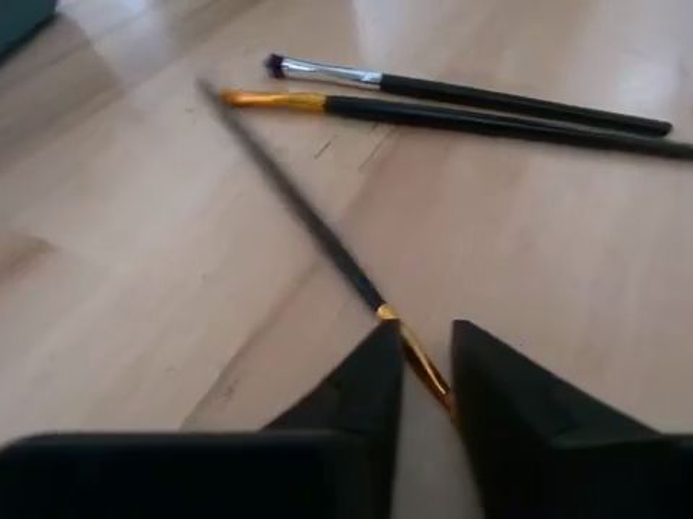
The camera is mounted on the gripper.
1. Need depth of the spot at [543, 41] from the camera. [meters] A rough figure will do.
~0.17 m
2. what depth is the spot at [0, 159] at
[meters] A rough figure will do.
~0.16 m
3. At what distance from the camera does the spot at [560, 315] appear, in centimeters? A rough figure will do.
~10 cm
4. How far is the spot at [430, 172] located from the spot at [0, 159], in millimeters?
~139 mm
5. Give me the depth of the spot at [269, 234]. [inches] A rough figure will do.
~5 in
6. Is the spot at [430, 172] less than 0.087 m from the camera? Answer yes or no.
no
